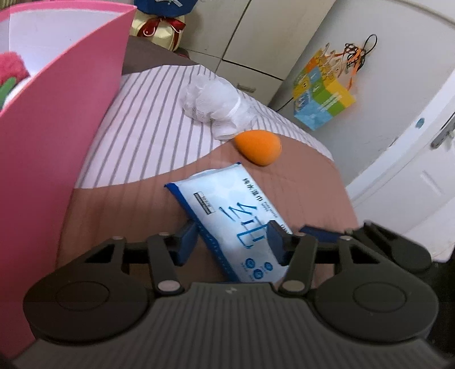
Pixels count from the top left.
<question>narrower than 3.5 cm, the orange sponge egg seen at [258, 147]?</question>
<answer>No</answer>
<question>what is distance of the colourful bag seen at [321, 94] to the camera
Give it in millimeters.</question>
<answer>About 570 mm</answer>
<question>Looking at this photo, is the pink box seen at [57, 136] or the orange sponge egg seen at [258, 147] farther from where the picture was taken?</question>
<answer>The orange sponge egg</answer>
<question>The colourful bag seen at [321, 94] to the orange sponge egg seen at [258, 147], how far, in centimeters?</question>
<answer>About 47.9 cm</answer>
